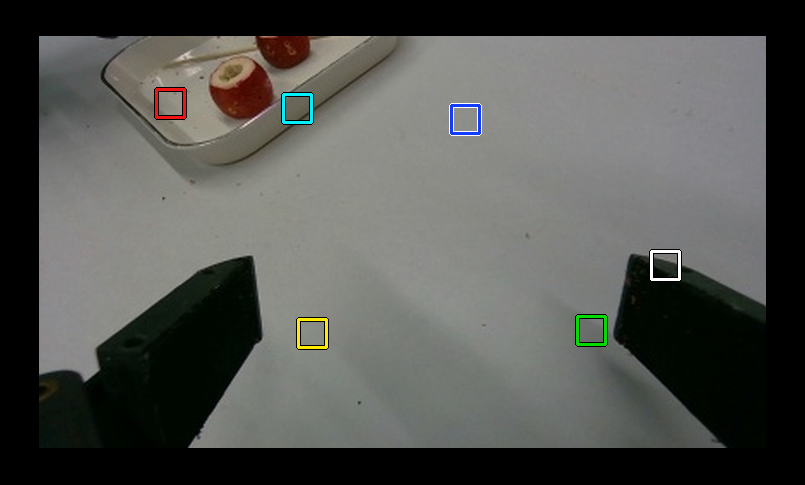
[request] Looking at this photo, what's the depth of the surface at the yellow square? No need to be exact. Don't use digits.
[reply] Twelve centimetres
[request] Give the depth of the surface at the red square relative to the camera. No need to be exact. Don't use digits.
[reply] Twenty-two centimetres
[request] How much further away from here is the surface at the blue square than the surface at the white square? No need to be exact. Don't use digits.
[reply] Nine centimetres
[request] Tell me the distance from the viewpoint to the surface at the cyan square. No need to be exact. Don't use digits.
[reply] Eighteen centimetres
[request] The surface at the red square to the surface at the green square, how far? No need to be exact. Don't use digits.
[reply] Twenty-five centimetres
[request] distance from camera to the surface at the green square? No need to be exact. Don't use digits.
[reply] Eleven centimetres
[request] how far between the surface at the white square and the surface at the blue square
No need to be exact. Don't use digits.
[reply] Twelve centimetres
